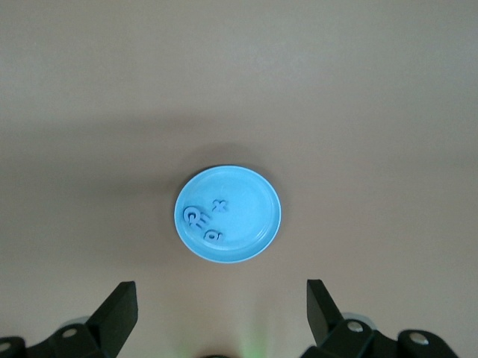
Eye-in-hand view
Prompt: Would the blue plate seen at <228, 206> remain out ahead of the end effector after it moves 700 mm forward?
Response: no

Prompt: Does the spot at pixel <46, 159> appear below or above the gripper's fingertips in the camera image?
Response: above

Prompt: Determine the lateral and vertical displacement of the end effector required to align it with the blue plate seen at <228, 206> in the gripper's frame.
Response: 10 mm to the left and 35 mm down

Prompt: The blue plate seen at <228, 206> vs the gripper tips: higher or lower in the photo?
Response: higher

